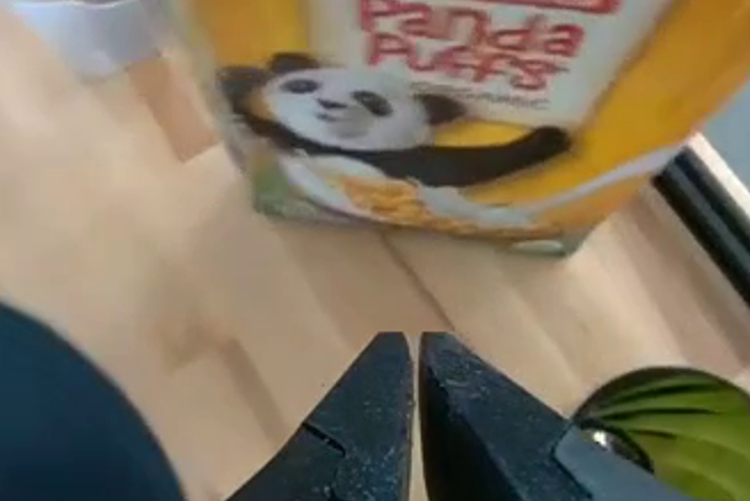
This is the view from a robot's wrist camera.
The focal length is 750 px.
Provide the 3D position vector of the green cup in the camera's frame, axes x right, y forward, z up, in millimeters.
=> (112, 254, -66)
